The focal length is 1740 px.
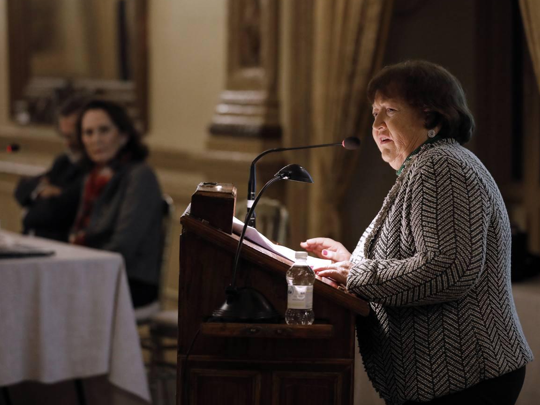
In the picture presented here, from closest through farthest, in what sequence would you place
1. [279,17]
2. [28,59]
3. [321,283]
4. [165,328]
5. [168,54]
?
[321,283] → [165,328] → [279,17] → [168,54] → [28,59]

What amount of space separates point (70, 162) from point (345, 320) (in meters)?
7.18

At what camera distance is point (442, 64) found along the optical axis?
975 centimetres

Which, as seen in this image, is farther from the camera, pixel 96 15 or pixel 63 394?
pixel 96 15

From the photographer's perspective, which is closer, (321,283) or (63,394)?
(321,283)

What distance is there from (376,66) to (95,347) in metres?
2.28

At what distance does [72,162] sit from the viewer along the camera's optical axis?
10797mm

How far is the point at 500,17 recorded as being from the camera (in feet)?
34.4

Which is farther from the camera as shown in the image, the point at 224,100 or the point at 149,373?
the point at 224,100

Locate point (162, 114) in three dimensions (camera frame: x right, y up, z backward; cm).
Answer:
(-77, 63, -1245)

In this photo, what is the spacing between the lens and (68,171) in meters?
10.7

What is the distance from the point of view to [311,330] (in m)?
3.82

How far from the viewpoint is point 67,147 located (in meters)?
11.3

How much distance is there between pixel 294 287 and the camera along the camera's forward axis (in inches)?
149

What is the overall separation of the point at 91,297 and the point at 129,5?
5581 millimetres

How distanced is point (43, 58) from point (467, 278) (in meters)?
11.8

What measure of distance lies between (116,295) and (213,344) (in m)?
3.86

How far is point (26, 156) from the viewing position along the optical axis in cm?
1539

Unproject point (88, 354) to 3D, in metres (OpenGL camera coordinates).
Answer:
(-0.80, -0.67, -7.68)

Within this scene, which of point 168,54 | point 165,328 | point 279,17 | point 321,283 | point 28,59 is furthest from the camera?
point 28,59

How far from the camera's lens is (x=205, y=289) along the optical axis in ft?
13.0

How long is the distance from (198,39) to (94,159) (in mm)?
2241

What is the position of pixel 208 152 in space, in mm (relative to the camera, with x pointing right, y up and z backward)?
(-388, 317, -10932)
